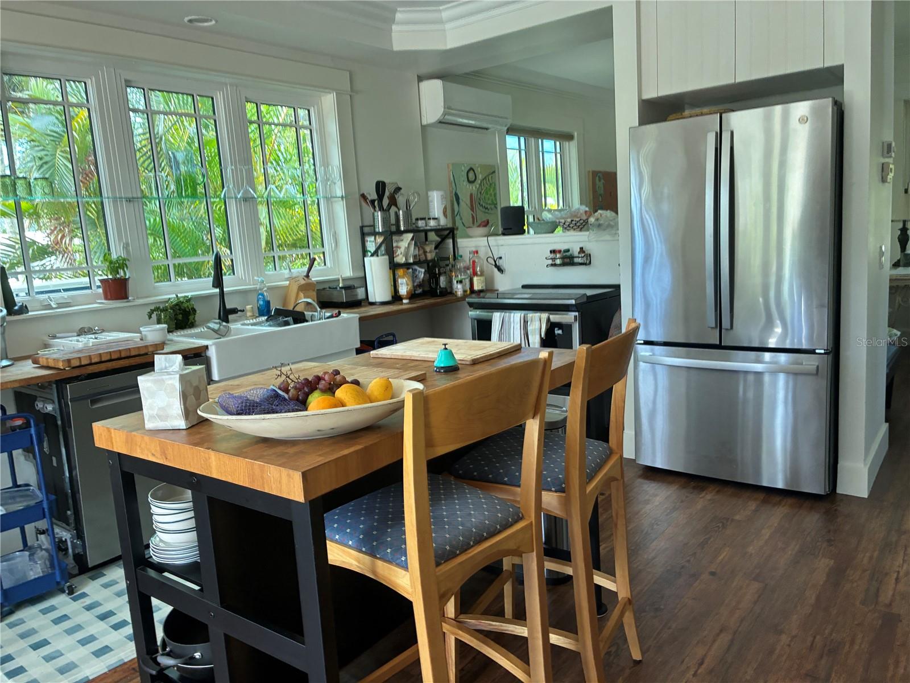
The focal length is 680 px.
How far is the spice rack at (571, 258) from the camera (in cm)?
454.6
